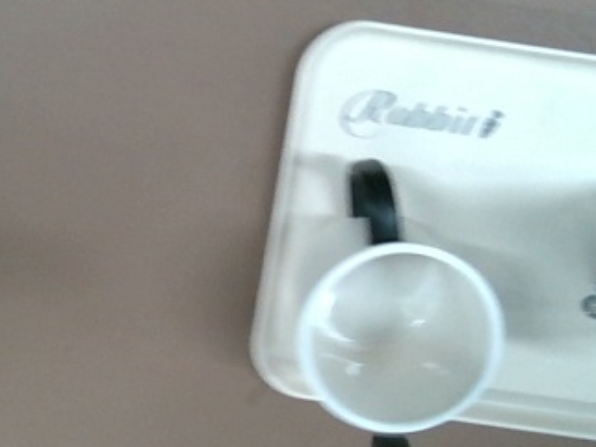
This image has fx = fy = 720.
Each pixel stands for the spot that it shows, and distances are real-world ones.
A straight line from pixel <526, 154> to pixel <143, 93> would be 9 inches long.
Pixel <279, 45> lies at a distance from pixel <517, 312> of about 8 inches.
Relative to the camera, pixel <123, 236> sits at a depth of 16 inches.
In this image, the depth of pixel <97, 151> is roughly 16 inches.
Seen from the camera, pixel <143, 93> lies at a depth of 16 inches.
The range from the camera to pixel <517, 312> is 18 inches.
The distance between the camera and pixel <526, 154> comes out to 17 inches.
